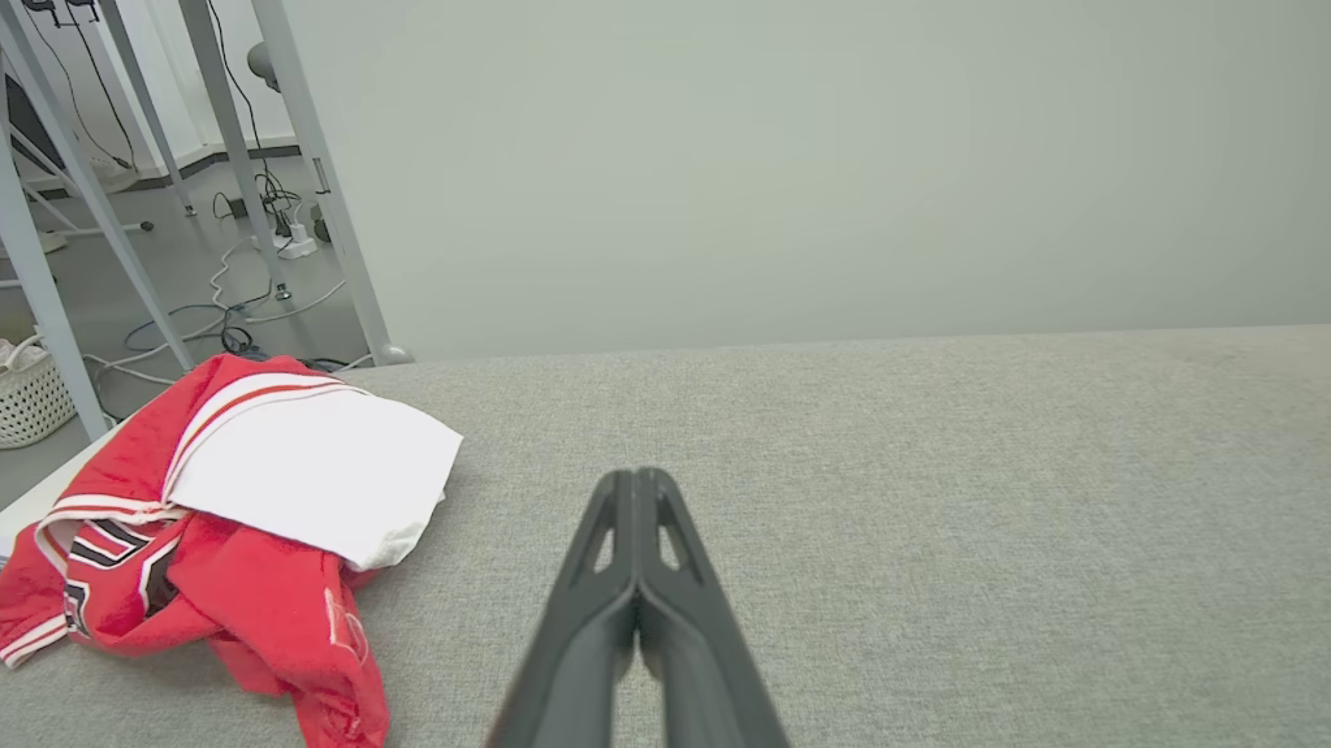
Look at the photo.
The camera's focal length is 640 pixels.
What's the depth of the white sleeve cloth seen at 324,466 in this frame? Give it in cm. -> 28.4 centimetres
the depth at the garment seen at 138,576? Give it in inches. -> 9.8 inches
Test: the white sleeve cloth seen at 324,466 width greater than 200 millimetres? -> No
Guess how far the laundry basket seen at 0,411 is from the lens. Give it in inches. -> 41.1 inches
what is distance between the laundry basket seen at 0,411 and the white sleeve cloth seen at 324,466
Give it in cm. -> 118.3 centimetres
